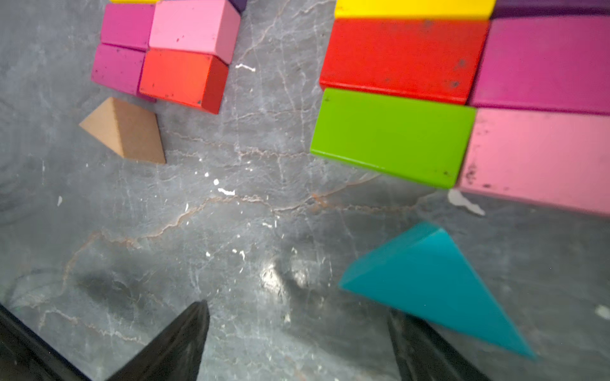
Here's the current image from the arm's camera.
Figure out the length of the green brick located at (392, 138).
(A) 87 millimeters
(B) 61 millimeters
B
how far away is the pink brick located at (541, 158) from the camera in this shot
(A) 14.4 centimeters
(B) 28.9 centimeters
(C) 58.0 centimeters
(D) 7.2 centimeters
D
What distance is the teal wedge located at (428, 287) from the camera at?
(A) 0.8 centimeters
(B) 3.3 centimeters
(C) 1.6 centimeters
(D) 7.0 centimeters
D
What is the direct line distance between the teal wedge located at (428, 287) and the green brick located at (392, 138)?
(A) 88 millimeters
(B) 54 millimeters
B
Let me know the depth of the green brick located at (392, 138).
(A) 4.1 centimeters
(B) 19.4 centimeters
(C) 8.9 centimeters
C
